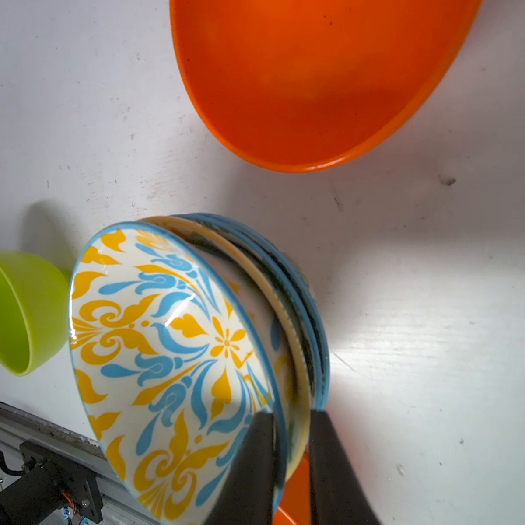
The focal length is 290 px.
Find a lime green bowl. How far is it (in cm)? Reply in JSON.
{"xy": [18, 287], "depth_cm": 24.1}
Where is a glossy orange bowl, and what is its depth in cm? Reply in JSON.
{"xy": [307, 77], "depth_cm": 14.0}
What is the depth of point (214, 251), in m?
0.102
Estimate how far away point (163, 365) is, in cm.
16.4
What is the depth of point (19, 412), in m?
0.514
